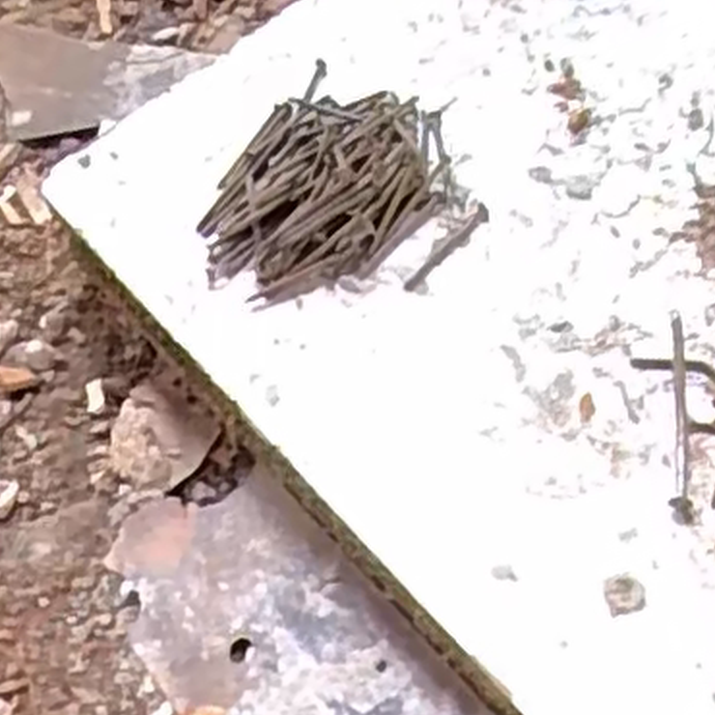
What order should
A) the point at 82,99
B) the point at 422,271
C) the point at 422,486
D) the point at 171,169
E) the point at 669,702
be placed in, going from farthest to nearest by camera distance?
1. the point at 82,99
2. the point at 171,169
3. the point at 422,271
4. the point at 422,486
5. the point at 669,702

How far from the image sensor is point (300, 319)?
432mm

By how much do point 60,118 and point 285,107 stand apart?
179mm

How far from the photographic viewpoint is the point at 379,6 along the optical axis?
50.0cm

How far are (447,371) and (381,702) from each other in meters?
0.119

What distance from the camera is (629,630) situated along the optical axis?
349 mm

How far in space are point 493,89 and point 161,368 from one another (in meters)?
0.192

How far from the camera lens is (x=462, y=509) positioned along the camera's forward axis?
378 millimetres

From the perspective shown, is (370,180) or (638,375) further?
(370,180)

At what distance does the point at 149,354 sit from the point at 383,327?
0.135 meters

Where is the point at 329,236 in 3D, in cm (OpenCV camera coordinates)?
(-1.1, -4.8, 43.3)

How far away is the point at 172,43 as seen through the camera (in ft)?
2.025

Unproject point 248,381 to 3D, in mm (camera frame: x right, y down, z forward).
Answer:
(-42, 9, 423)

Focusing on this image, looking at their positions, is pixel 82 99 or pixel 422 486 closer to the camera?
pixel 422 486

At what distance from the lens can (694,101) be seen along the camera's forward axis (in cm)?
44.4

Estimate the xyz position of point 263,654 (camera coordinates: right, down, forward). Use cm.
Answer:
(-3.4, 10.8, 40.6)

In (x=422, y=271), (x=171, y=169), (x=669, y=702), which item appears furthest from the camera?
(x=171, y=169)

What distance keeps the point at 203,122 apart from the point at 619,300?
0.658 ft

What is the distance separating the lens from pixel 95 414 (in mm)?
499

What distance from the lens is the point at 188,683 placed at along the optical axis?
1.344 feet

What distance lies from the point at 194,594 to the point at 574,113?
25.0 centimetres

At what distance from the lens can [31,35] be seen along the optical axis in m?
0.649
